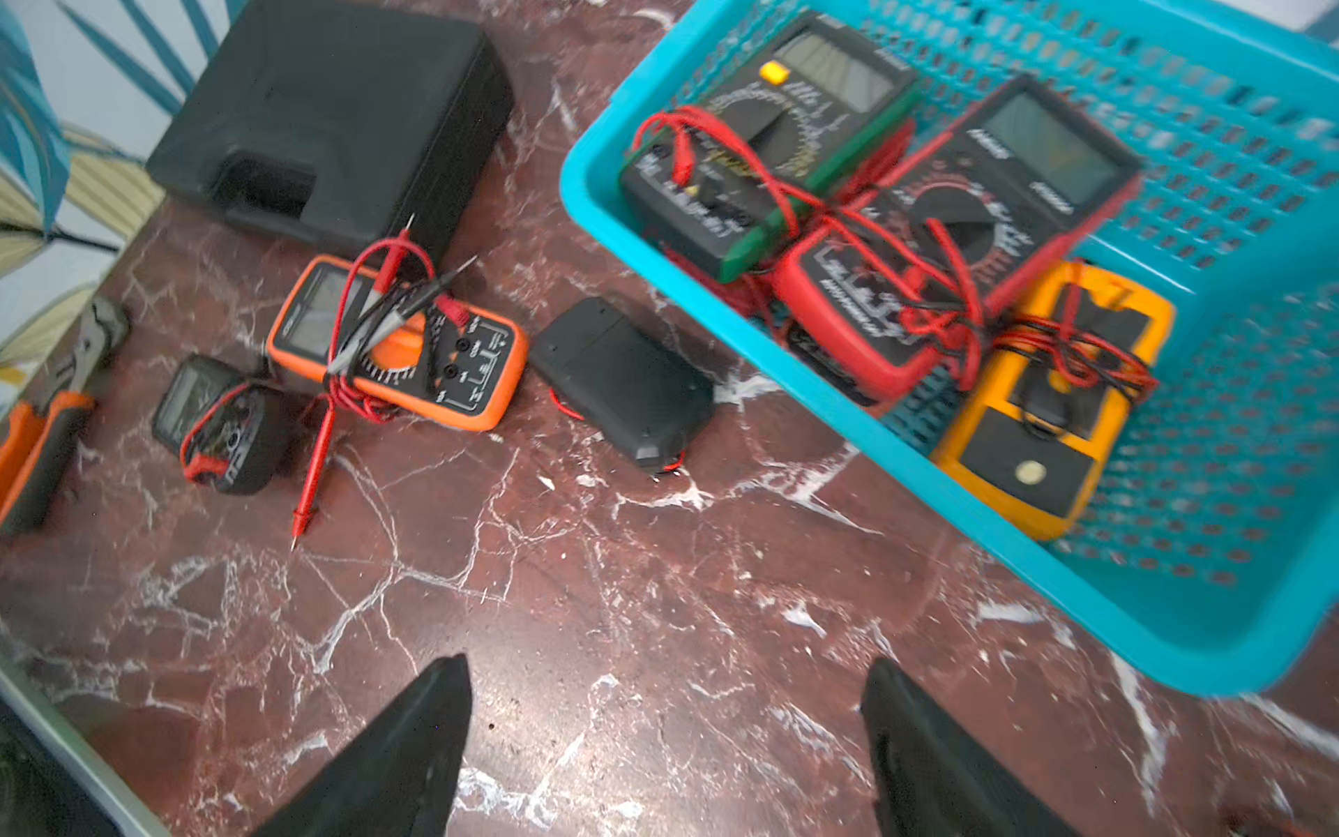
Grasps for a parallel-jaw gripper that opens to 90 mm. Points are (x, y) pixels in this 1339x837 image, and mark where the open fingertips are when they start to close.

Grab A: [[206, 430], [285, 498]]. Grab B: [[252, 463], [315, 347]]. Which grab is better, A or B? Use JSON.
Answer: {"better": "A", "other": "finger_hits_object"}

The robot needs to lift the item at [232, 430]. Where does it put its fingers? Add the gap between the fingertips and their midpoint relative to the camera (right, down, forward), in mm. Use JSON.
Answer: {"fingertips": [[218, 501], [296, 383]], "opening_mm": 90, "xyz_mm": [-282, 19, 331]}

